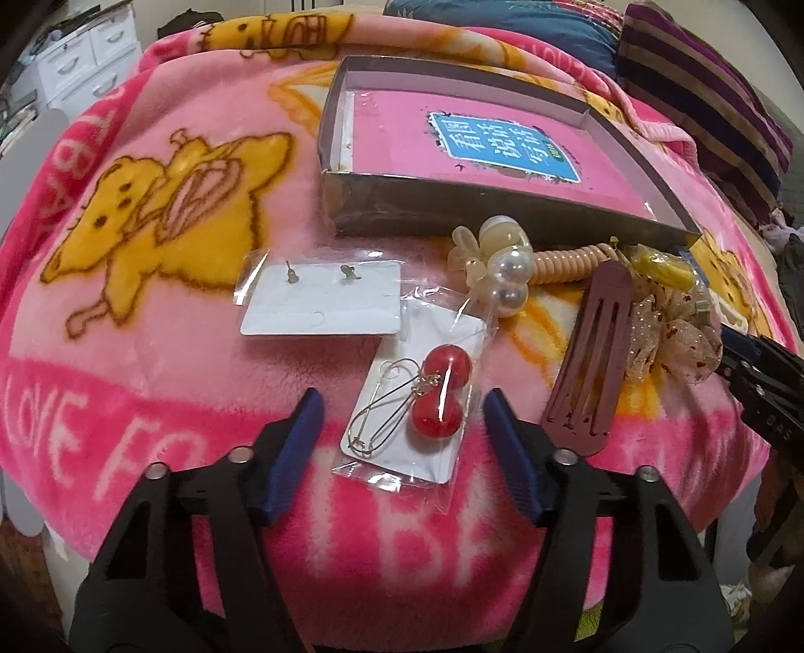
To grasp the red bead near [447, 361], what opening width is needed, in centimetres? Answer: 1.7
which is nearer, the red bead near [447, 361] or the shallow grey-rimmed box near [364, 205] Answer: red bead
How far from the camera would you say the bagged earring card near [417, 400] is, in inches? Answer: 3.9
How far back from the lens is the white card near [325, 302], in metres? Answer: 0.119
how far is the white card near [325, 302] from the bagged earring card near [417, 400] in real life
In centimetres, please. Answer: 5.2
